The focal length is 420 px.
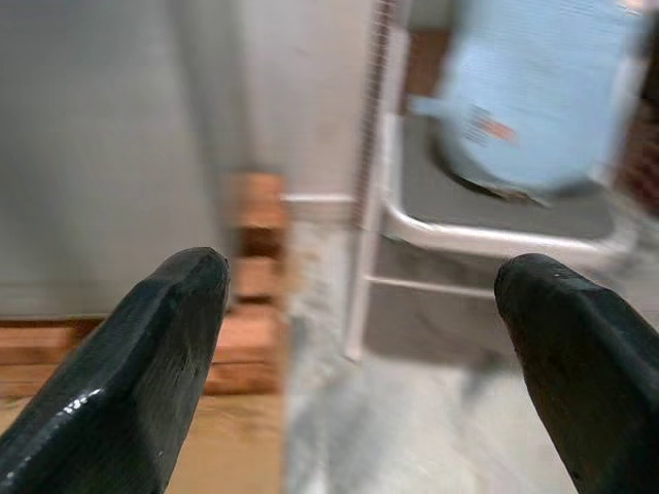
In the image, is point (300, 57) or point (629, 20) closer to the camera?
point (629, 20)

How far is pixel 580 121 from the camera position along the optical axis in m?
0.618

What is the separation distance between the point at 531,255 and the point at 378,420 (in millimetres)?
807

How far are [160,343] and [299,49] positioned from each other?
0.909 metres

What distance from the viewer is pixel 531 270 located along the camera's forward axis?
3.44 inches

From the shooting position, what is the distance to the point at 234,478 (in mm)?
747

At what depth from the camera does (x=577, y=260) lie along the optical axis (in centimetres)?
60.3

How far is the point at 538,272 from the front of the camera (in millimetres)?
85

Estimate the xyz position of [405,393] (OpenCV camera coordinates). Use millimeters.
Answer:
(157, 316, 856)

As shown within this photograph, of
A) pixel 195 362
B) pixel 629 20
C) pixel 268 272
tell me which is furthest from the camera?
pixel 268 272

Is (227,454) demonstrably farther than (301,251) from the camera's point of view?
No

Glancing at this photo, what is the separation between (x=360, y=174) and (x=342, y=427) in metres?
0.596

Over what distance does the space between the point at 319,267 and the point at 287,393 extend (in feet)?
1.129

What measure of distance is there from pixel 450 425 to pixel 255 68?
0.832 meters

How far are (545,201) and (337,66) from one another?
50.7cm

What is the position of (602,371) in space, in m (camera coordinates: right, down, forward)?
(0.042, 0.020, 0.064)

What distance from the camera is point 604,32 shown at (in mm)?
606

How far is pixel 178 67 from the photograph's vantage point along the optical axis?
0.422m

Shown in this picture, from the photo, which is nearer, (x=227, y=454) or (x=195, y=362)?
(x=195, y=362)

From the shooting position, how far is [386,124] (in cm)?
77.0

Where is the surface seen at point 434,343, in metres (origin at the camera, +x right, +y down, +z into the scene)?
(0.236, 0.233, 0.938)

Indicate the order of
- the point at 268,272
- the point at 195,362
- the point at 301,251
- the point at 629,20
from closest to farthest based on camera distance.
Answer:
the point at 195,362
the point at 629,20
the point at 268,272
the point at 301,251

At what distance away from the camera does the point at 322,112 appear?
96.4 cm
